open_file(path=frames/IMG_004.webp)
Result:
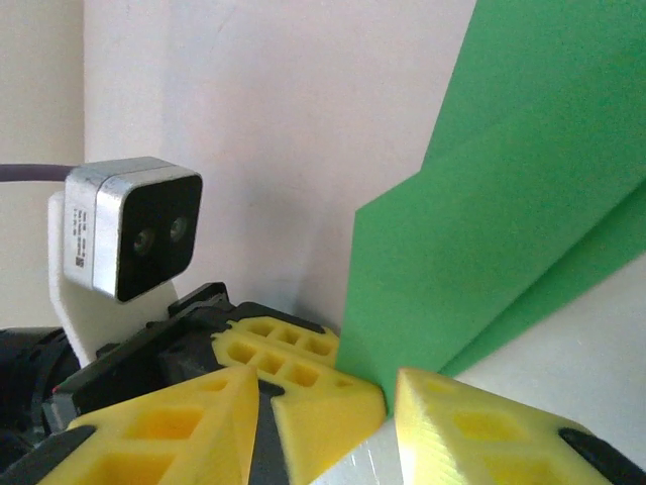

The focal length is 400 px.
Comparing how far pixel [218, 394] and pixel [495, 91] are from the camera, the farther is pixel [495, 91].
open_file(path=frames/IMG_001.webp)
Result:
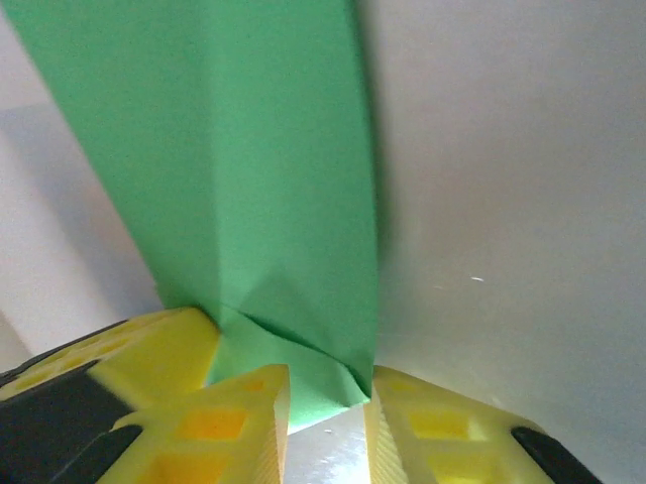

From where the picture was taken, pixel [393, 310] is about nine centimetres away.
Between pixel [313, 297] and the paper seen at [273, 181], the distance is three centimetres.
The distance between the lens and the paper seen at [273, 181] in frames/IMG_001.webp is nine centimetres.
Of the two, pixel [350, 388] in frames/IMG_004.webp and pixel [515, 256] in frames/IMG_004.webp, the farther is pixel [350, 388] in frames/IMG_004.webp.
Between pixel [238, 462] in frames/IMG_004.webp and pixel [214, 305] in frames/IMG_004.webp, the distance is ten centimetres.
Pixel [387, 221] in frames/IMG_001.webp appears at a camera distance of eight centimetres.
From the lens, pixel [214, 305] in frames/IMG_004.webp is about seventeen centimetres away.
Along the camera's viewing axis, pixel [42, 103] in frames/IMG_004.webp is fifty-two centimetres out.
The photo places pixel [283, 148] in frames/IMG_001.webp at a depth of eight centimetres.
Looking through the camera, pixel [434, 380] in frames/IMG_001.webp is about nine centimetres away.
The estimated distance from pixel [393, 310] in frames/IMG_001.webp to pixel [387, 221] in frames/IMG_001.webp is two centimetres.
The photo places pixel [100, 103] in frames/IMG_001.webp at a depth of twelve centimetres.
